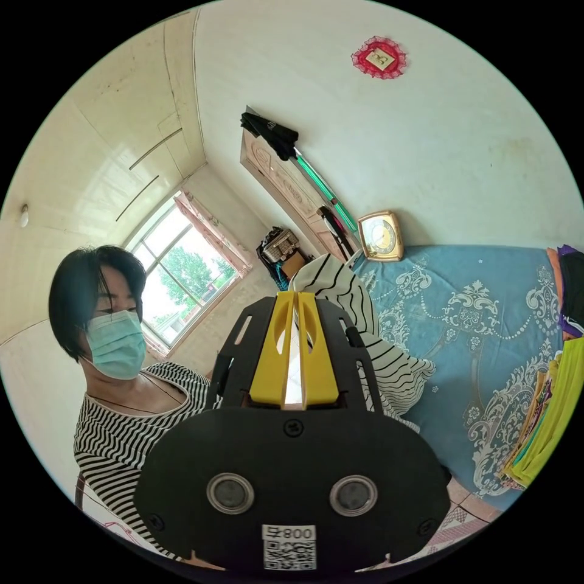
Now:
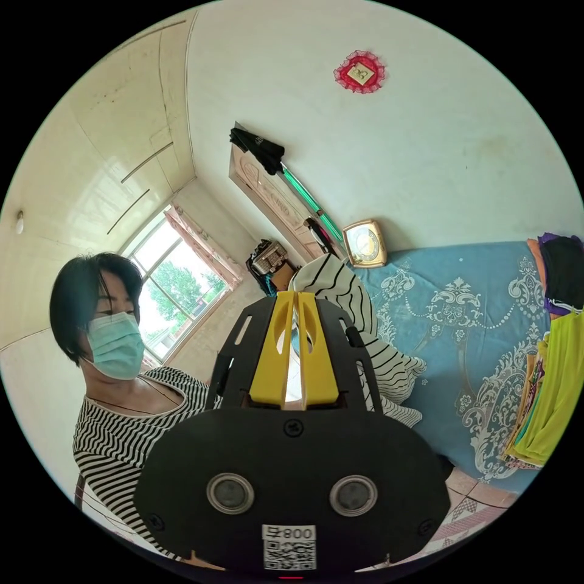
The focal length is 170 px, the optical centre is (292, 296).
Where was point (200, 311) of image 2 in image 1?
[210, 296]
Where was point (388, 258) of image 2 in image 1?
[404, 253]
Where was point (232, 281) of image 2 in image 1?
[241, 269]
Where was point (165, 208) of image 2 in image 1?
[175, 194]
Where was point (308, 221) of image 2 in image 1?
[322, 209]
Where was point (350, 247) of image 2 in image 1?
[365, 239]
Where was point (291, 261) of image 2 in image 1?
[303, 250]
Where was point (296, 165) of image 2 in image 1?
[310, 151]
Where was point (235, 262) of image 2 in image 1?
[246, 249]
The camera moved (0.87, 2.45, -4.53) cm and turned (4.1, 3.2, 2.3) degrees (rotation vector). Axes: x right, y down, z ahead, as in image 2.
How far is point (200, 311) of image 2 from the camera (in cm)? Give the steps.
Match in image 1: (210, 296)
Lens distortion: too large to triangulate
Depth by eye ~ 350.0 cm
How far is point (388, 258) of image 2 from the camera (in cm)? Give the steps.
Match in image 1: (404, 253)
Lens distortion: too large to triangulate
Depth by eye ~ 126.3 cm
